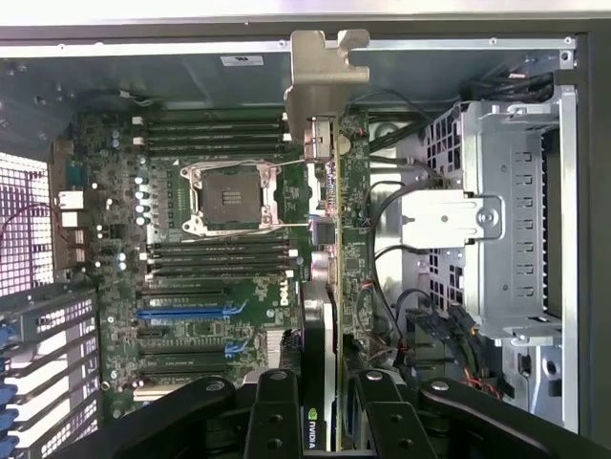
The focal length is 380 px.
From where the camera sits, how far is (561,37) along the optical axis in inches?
9.62

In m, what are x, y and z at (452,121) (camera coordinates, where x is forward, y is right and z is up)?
(0.335, 0.132, 0.100)

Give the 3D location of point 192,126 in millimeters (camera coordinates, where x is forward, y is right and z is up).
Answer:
(382, -114, 109)

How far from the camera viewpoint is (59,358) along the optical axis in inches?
12.72

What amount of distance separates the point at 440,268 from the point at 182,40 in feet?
0.969

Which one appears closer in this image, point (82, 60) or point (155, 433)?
point (155, 433)

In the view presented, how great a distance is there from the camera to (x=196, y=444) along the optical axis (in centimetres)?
9.0

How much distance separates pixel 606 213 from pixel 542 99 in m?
0.095

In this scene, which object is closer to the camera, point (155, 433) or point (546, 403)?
point (155, 433)

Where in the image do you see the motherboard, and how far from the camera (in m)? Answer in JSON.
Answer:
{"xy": [191, 287], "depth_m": 0.387}

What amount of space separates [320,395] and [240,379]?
11.21 inches

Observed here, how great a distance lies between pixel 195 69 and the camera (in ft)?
0.913

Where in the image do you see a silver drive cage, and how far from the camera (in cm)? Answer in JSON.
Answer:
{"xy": [506, 210], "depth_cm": 31.4}

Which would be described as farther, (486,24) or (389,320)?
(389,320)

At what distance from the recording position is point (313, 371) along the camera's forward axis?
5.26 inches

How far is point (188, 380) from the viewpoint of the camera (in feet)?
1.284

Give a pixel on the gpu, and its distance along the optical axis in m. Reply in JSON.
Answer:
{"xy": [331, 239], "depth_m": 0.150}

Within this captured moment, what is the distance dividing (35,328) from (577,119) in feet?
1.384

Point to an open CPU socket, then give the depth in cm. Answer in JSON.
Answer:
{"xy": [229, 196], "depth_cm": 38.5}

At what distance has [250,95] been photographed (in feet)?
1.152

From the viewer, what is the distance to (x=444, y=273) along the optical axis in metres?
0.363
